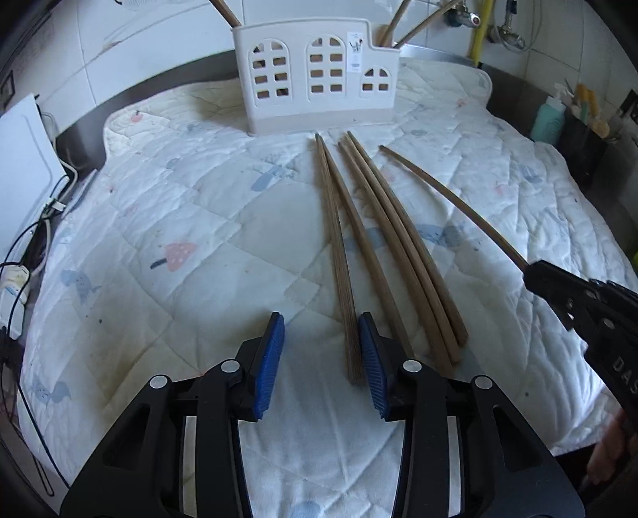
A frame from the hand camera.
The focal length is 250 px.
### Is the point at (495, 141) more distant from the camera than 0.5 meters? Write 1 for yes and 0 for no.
0

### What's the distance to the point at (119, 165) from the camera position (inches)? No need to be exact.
roughly 11 inches

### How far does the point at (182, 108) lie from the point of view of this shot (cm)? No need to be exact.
roughly 31 centimeters

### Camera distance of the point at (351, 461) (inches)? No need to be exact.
roughly 3 inches

